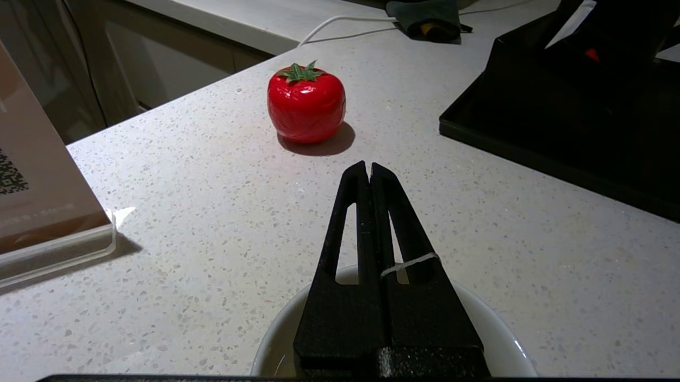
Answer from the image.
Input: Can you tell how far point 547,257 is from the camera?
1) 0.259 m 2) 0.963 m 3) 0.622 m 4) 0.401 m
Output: 1) 0.259 m
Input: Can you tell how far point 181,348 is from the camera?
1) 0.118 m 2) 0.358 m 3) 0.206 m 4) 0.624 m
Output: 3) 0.206 m
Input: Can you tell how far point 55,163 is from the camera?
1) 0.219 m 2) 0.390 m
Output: 1) 0.219 m
